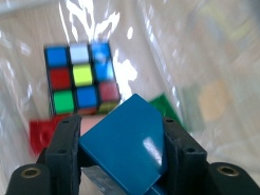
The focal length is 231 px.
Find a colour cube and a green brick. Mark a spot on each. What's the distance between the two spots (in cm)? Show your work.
Colour cube: at (81, 78), depth ≈ 18.3 cm
Green brick: at (163, 103), depth ≈ 23.3 cm
Difference in the image plane ≈ 8.1 cm
Depth difference = 23.3 − 18.3 = 5.0 cm
Total distance = √(difference in the image plane² + depth difference²) = √(8.1² + 5.0²) = 9.5 cm
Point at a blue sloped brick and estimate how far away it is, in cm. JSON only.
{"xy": [122, 151], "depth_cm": 8.5}
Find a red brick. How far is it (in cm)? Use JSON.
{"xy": [41, 134], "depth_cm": 20.6}
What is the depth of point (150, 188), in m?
0.079
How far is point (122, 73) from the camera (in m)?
0.254
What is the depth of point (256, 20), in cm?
30.8
